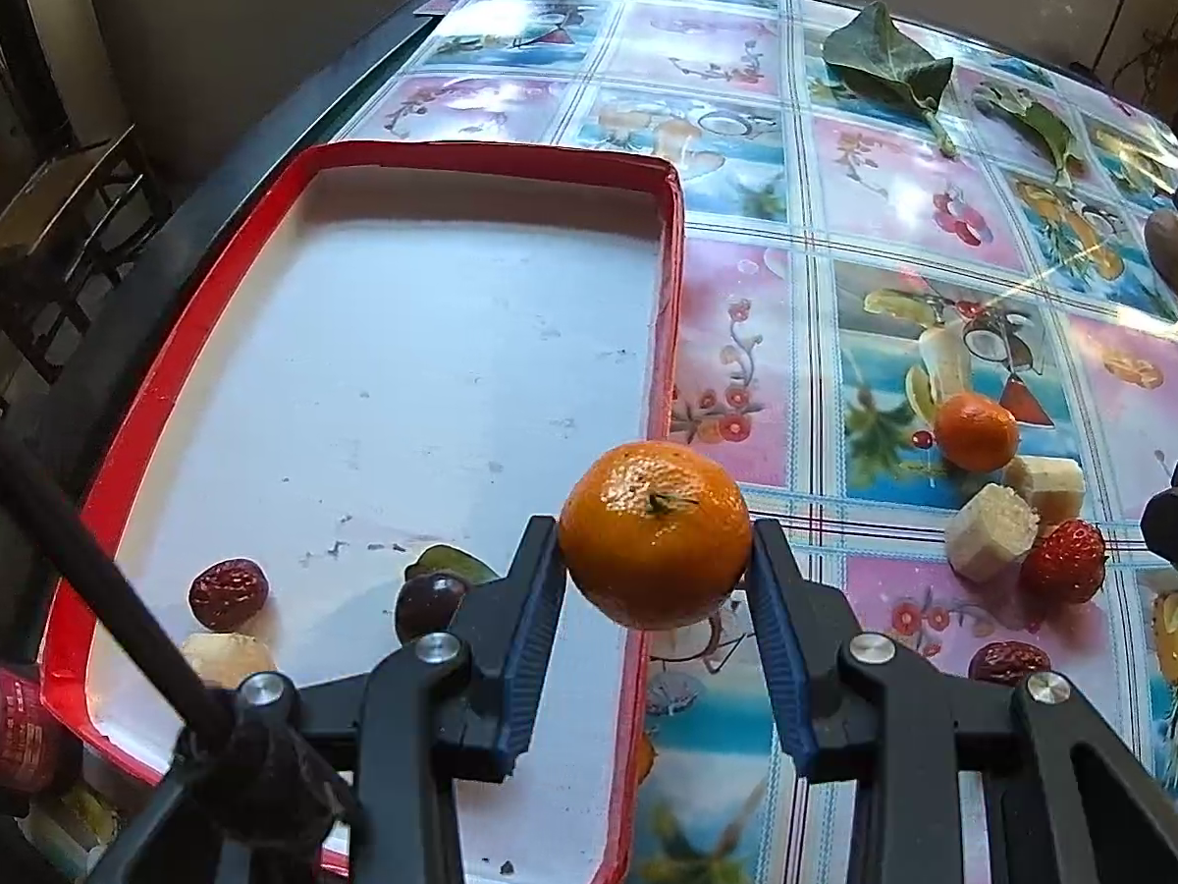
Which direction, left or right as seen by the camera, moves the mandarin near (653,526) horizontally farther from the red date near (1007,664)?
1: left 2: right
1
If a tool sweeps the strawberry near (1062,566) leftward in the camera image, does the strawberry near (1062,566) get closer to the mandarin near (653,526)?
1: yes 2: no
1
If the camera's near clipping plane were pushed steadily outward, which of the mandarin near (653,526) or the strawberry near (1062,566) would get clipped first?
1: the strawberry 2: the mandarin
2
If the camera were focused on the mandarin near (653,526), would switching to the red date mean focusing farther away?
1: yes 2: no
1
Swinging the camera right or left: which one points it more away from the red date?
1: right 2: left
2
